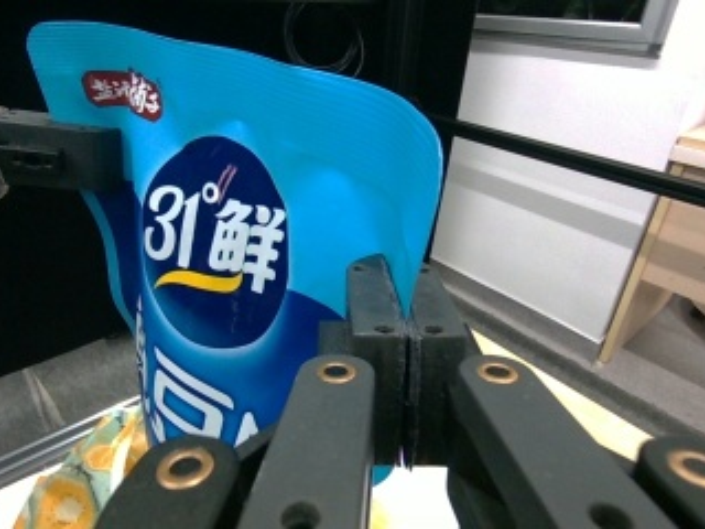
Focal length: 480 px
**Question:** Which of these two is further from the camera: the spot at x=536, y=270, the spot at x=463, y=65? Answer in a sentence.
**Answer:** The spot at x=536, y=270 is deeper.

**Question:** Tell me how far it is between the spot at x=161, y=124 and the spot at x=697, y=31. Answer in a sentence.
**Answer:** It's about 1382 mm.

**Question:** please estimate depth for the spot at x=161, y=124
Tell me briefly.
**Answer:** Close to 161 mm.

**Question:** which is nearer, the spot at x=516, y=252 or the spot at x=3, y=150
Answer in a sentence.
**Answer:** The spot at x=3, y=150 is nearer.

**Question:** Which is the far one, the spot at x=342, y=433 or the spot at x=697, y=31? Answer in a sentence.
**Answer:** That's the spot at x=697, y=31.

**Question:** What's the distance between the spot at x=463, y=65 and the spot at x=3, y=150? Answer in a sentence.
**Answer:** I get 1339 mm.

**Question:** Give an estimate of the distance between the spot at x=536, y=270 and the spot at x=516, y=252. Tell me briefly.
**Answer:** Approximately 88 mm.

